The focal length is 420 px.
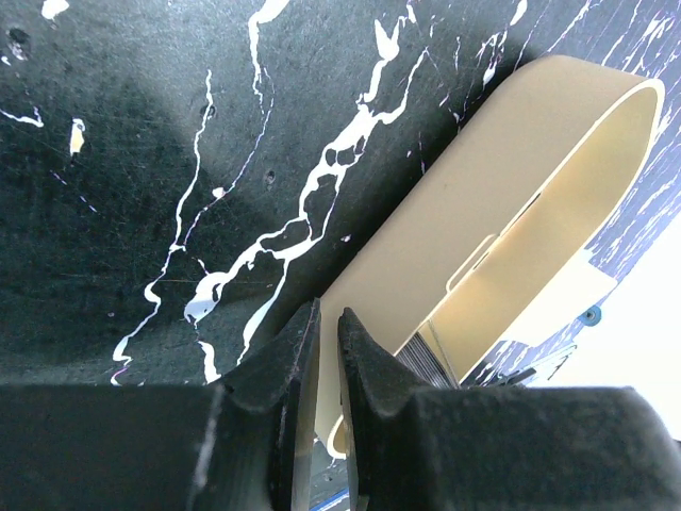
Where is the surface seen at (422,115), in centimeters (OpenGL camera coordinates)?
(3.2, 5.0, -14.7)

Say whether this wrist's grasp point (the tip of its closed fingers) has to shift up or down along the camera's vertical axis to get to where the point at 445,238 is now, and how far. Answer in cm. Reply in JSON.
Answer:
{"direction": "up", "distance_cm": 2.5}

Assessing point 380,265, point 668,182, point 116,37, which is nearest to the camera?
point 116,37

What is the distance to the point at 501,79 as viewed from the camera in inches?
6.39

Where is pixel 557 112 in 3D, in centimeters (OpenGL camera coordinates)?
(7.4, 4.8, -13.7)

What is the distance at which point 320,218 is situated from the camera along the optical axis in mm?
147

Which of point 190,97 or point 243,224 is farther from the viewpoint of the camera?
point 243,224

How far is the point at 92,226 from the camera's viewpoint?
0.099 metres

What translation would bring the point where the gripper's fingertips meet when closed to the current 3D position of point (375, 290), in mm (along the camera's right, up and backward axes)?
(17, 8, -1)

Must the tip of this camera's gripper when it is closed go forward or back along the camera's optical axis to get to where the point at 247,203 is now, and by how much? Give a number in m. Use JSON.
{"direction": "back", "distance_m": 0.026}

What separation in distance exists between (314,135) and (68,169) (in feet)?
0.211

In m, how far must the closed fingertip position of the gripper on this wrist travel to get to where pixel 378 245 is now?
0.031

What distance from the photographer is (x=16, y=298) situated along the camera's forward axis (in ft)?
0.322

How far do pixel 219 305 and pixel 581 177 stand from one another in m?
0.185

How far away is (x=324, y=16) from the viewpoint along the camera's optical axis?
0.339ft

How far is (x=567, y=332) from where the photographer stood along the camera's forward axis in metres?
0.653

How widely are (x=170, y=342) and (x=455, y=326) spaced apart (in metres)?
0.151

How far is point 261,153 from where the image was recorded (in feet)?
0.381

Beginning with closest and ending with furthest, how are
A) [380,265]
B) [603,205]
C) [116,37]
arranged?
1. [116,37]
2. [380,265]
3. [603,205]

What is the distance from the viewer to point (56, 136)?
0.084m

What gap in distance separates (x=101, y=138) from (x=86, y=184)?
0.011 m

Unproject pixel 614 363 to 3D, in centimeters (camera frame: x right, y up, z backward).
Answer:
(50.1, -18.7, -73.3)

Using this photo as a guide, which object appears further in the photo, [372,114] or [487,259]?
[487,259]

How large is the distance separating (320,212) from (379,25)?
0.060 meters

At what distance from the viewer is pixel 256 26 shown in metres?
0.095

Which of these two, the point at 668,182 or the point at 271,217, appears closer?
the point at 271,217
